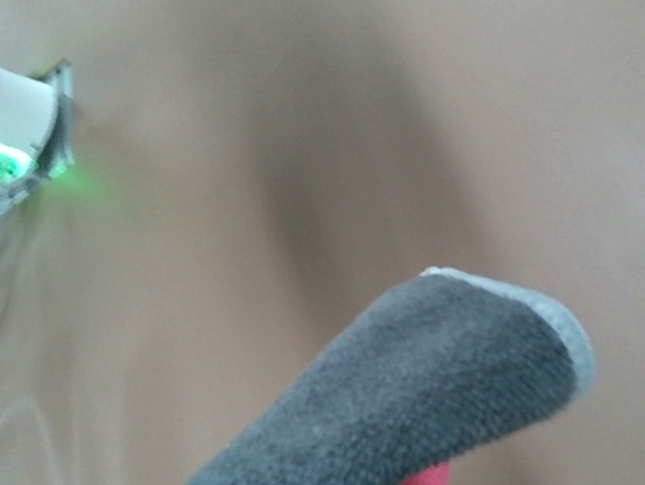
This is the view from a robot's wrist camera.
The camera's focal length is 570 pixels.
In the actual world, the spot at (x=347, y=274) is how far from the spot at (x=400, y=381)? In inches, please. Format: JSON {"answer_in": 15}
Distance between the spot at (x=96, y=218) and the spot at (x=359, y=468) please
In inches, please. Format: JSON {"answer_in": 27}
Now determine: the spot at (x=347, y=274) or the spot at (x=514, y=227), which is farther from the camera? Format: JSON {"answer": "spot at (x=347, y=274)"}
